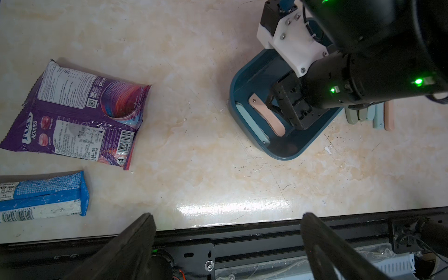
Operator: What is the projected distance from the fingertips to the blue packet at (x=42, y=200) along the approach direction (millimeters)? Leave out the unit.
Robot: 96
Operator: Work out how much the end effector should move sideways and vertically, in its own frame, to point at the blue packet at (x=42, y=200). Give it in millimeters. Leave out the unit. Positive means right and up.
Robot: -256, -87
